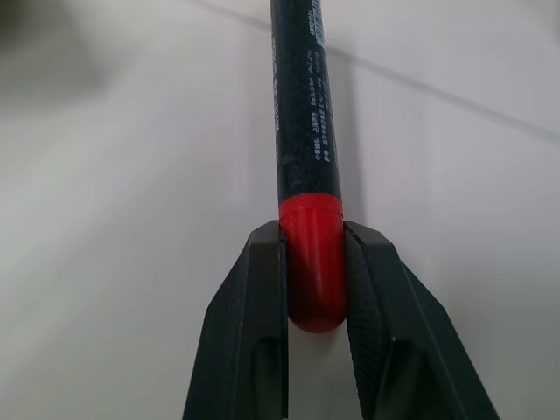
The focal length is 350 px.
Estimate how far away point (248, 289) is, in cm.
6.6
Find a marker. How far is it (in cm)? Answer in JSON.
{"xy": [310, 205], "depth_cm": 8.7}
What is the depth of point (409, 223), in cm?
10.9
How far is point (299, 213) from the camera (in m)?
0.087
